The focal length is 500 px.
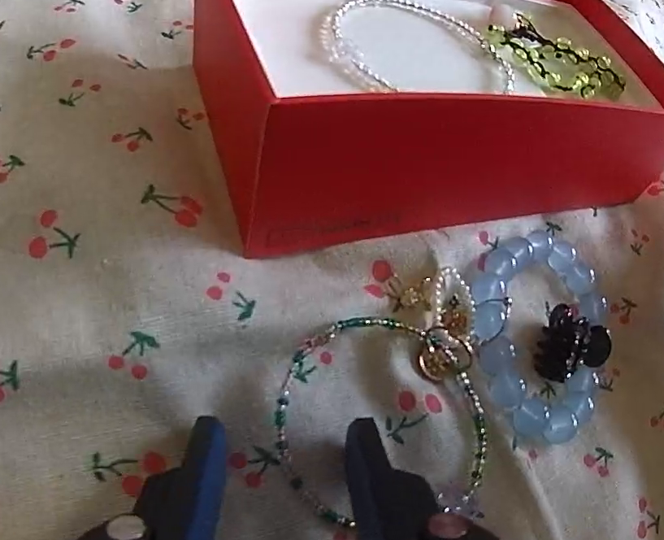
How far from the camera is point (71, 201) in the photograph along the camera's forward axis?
12.5 centimetres

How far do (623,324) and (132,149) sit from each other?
18.5 centimetres

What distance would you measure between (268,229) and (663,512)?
0.165 metres

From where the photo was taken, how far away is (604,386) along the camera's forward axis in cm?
15.6

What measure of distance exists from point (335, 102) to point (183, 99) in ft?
0.303

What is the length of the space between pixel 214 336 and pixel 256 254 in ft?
0.093

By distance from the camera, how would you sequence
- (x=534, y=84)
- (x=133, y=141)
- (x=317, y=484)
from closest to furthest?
(x=317, y=484), (x=133, y=141), (x=534, y=84)

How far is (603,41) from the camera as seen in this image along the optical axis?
0.624ft

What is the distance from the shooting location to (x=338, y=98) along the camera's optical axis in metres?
0.098

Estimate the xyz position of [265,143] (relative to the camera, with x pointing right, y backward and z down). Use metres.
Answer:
(-0.014, -0.103, -0.027)

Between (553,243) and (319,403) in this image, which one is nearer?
(319,403)

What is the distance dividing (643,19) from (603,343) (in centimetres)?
33.8

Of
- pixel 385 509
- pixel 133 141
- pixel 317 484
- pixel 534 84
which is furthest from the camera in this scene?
pixel 534 84

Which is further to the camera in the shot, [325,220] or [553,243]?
[553,243]

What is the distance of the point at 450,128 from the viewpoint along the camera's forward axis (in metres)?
0.117

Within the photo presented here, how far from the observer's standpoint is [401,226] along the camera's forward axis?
0.152m

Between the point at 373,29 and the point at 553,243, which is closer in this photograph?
the point at 373,29

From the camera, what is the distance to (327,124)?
4.05 inches

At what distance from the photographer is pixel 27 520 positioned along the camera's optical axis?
3.59 inches

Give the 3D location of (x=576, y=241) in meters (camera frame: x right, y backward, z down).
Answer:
(0.098, -0.183, -0.013)

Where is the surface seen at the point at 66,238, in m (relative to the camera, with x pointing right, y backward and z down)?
(-0.070, -0.120, -0.009)

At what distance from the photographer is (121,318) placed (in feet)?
0.371

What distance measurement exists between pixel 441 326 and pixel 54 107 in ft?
0.462
